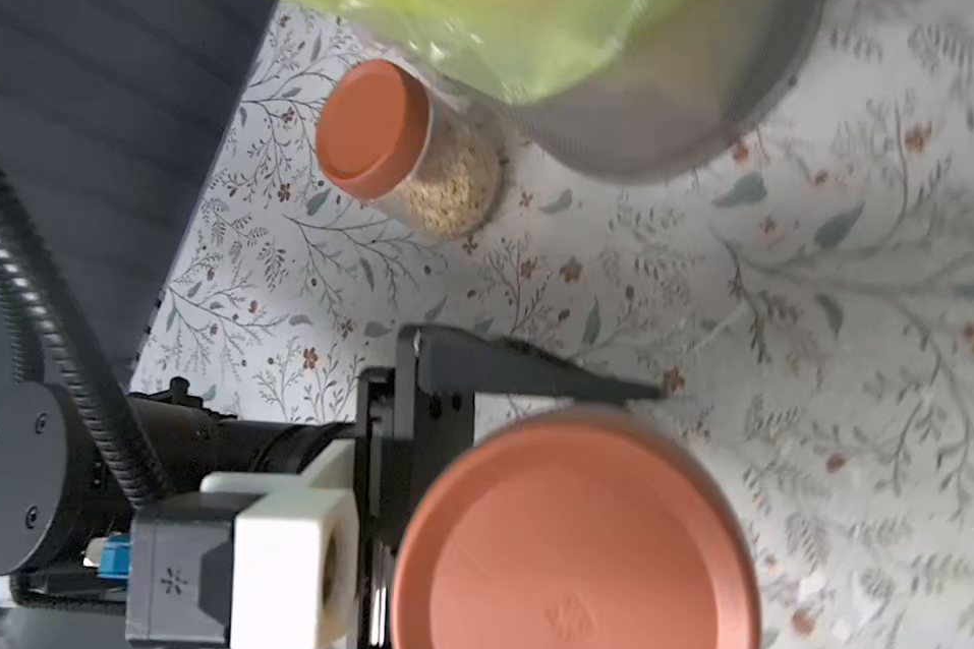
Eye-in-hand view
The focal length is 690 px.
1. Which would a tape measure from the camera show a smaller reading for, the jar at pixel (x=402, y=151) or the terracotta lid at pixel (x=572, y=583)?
the terracotta lid
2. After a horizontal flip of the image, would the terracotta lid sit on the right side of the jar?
no
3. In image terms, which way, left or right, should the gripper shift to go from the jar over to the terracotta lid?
right
